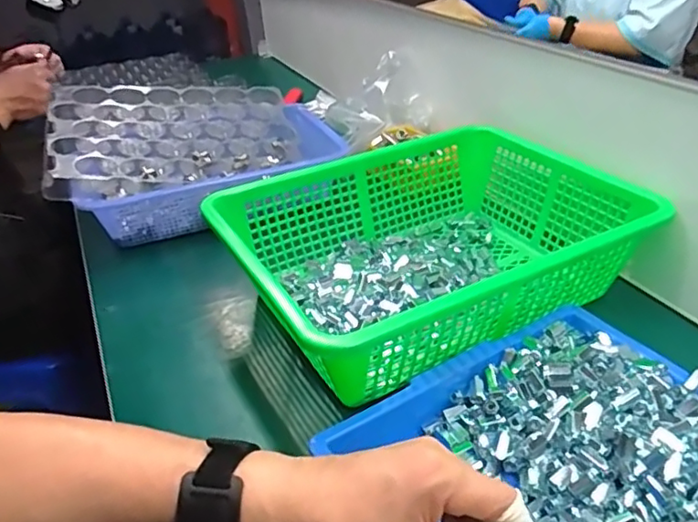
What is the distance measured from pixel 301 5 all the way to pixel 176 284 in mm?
1052

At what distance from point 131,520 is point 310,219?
0.424 meters

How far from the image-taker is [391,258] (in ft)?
2.315

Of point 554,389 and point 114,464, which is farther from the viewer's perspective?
point 554,389

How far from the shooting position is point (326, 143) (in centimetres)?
91.1

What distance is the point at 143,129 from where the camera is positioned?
0.878 m

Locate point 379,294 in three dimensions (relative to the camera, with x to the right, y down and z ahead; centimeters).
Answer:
(3.2, 3.4, 61.5)

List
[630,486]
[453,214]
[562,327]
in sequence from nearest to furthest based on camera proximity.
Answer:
[630,486]
[562,327]
[453,214]

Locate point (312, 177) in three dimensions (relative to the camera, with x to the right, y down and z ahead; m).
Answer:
(-0.042, -0.096, 0.689)

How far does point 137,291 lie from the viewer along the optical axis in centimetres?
70.7

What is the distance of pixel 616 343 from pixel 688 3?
1.190 metres

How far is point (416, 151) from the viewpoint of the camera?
754 millimetres

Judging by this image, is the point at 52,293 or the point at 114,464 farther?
the point at 52,293

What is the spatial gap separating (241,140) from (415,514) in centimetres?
69.2

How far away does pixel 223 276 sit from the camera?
71.9 centimetres

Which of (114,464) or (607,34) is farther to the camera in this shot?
(607,34)

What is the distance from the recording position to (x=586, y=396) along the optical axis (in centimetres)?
46.2

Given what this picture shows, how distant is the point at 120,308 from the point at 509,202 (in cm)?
48.8

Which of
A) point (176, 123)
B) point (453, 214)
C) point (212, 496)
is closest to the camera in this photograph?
point (212, 496)

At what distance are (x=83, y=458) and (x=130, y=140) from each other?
0.601 m

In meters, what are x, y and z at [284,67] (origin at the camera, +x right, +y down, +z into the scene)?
(-0.178, -0.536, 1.648)

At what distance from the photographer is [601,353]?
494mm

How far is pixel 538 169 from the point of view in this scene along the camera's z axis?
71.0cm
